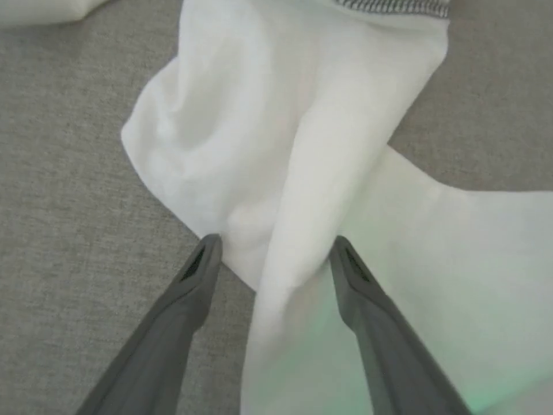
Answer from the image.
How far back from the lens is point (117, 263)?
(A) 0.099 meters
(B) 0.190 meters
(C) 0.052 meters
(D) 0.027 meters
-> A
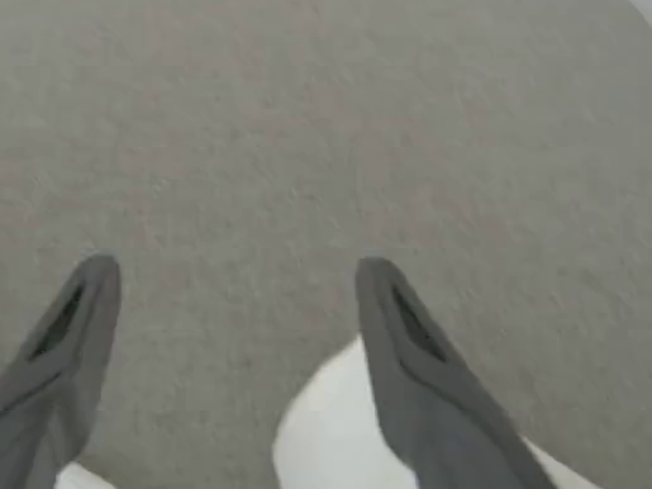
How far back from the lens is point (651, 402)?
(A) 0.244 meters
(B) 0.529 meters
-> A
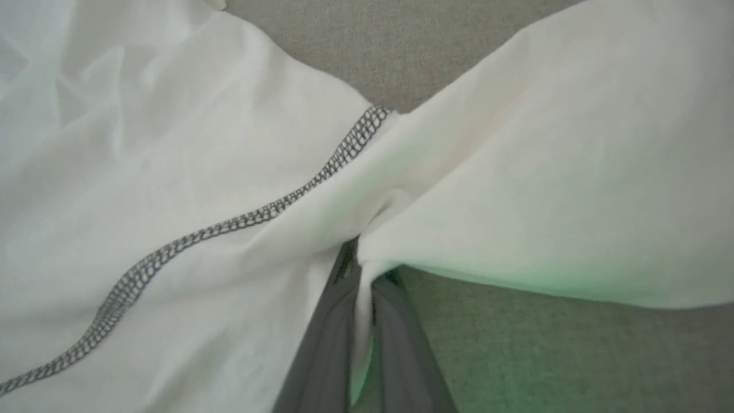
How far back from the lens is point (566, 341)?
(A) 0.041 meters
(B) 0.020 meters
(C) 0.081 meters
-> C
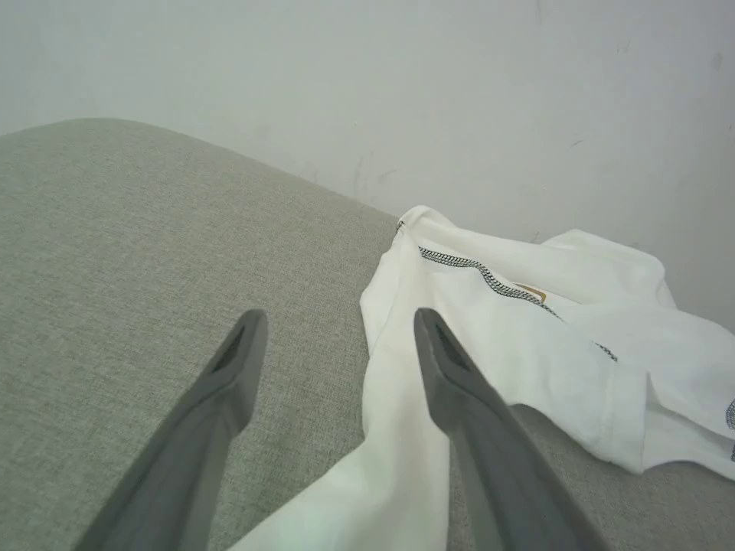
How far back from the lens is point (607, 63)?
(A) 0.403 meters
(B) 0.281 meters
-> A
